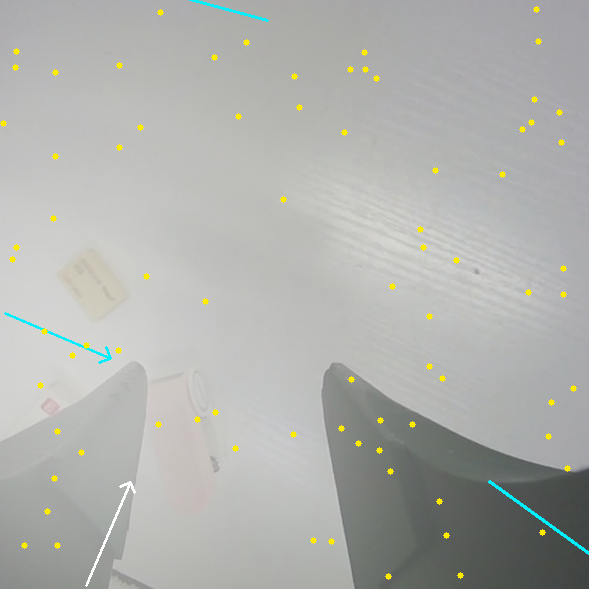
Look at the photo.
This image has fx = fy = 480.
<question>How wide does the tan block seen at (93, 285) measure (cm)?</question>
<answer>3.3</answer>
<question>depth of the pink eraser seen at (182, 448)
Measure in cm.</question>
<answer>22.2</answer>
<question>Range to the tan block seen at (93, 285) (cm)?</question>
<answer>24.3</answer>
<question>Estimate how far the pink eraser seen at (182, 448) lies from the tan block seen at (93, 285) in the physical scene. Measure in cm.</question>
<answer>9.2</answer>
